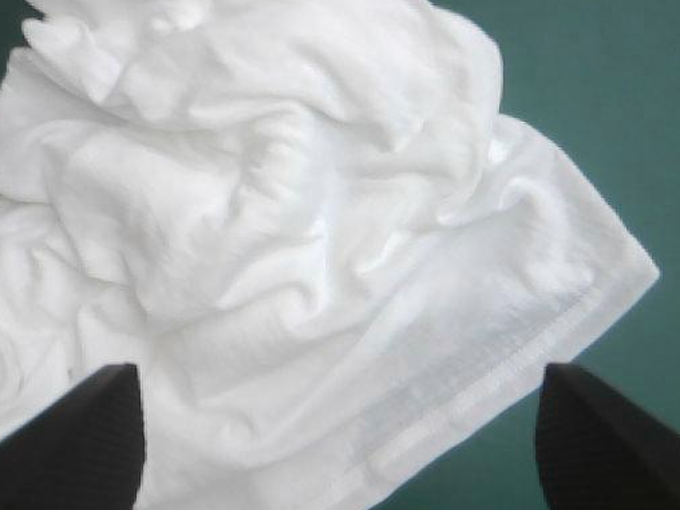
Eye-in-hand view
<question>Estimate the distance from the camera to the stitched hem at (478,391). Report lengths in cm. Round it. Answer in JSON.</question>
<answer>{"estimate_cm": 31}</answer>
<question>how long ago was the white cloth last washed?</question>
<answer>i can't tell from a photo when the cloth was last washed.</answer>
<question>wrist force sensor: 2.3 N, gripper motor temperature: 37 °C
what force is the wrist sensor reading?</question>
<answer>2.3 N</answer>
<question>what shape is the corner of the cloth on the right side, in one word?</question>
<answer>pointed</answer>
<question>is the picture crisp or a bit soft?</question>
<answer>a bit soft and blurry</answer>
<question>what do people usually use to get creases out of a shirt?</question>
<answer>an iron or a steamer</answer>
